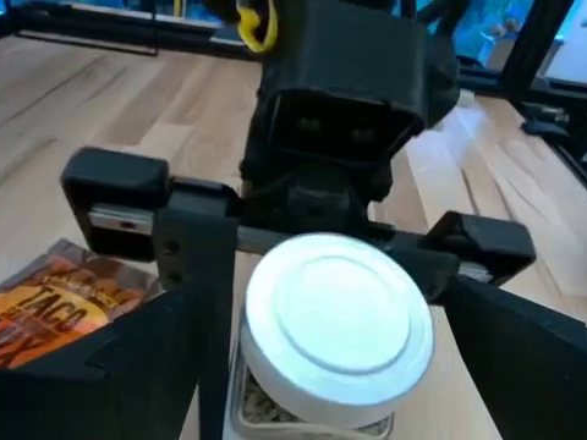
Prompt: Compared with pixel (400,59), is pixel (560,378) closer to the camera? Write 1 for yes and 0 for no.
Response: 1

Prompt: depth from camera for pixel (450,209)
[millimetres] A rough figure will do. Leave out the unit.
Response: 354

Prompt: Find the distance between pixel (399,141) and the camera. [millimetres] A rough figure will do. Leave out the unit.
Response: 136

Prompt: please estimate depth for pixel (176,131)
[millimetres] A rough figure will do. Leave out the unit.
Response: 400

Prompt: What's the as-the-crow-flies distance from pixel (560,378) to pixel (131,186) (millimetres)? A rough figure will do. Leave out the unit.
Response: 129

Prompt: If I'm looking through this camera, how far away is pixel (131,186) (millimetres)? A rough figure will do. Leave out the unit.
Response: 136

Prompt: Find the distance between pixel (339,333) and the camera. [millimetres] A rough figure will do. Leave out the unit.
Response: 86

